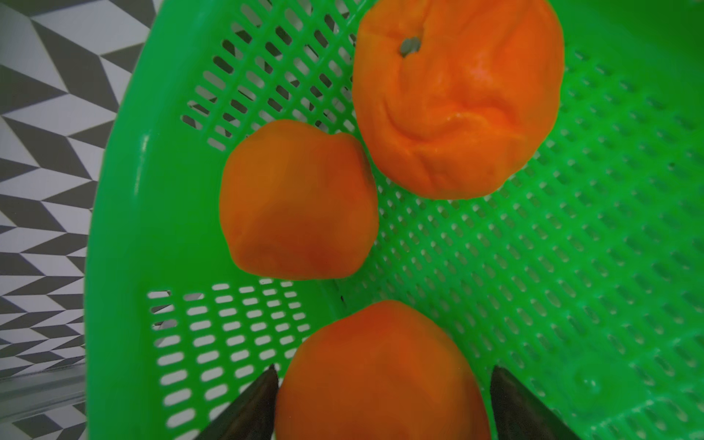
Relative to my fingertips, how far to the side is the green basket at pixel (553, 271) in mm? Right 77 millimeters.
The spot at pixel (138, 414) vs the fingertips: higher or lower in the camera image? Lower.
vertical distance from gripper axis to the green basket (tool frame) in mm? Up 28 millimeters.
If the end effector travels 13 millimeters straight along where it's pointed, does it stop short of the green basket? Yes.
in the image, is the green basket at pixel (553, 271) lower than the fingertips No.
